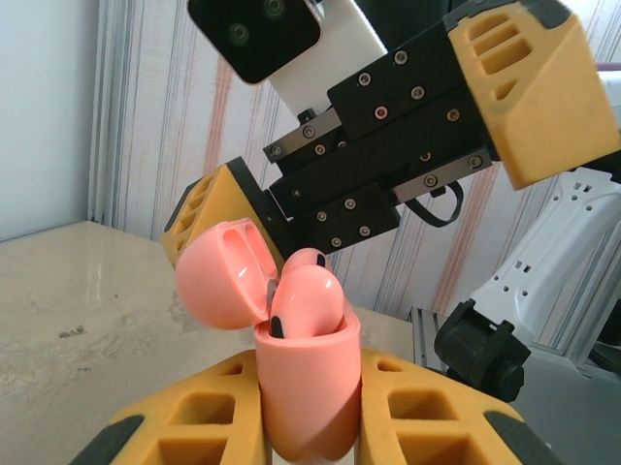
depth of pixel (458, 425): 6.2 cm.
pixel (241, 231) observed depth: 9.1 cm.
more distant of pixel (400, 242) / pixel (316, 319): Pixel (400, 242).
pixel (506, 329) depth estimate: 38.1 cm.
pixel (528, 190) range from camera: 66.6 cm.
pixel (528, 190)–pixel (506, 329) distance: 38.2 cm.
true distance pixel (241, 231) to pixel (400, 242): 67.5 cm.
distance from pixel (316, 319) to pixel (458, 425): 3.0 cm.
